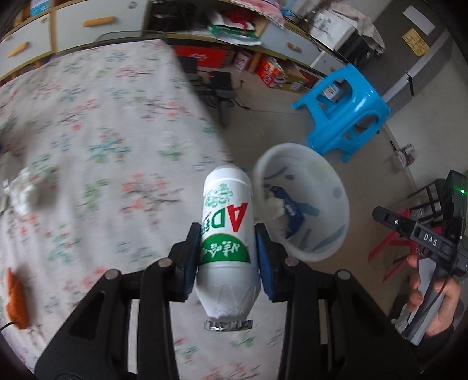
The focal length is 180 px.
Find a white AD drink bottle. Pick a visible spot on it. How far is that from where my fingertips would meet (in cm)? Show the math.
Where the fingertips would meet: pixel (226, 231), depth ≈ 13.1 cm
White AD drink bottle: pixel (228, 276), depth ≈ 8.2 cm
Ahead = object depth − fingertip depth = 8.2 − 13.1 = -4.9 cm
Right of the fingertips ≈ 0.1 cm
Down from the fingertips ≈ 1.1 cm
Total distance = √(ahead² + right² + down²) = √((-4.9)² + 0.1² + 1.1²) = 5.0 cm
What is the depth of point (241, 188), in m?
0.115
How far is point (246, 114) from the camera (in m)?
0.745
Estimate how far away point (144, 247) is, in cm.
13.2
